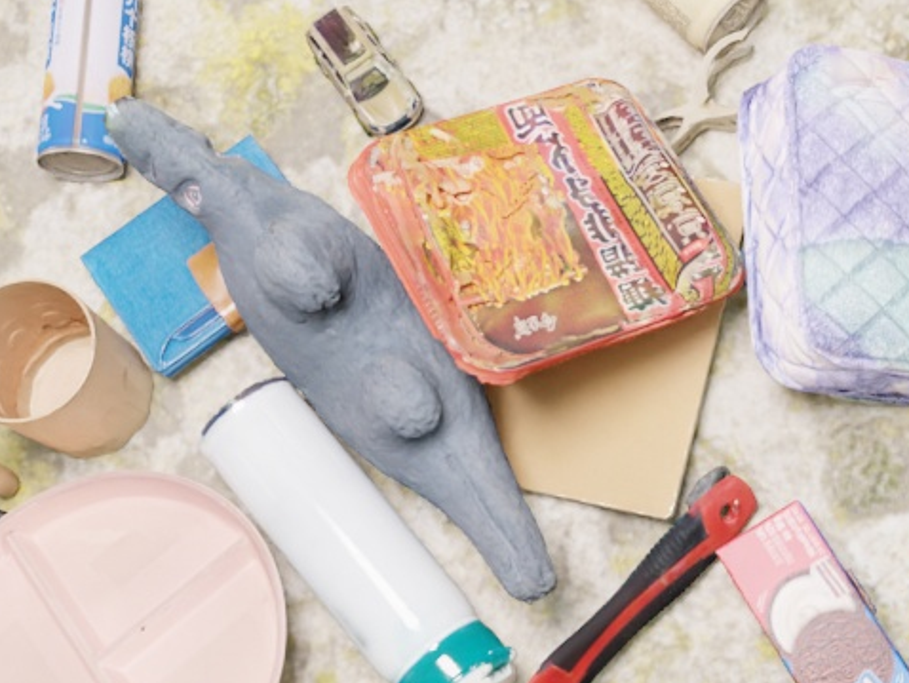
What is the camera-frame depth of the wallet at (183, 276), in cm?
105.9
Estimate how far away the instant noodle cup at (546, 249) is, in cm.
98.0
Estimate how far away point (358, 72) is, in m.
1.067
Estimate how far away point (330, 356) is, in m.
0.928
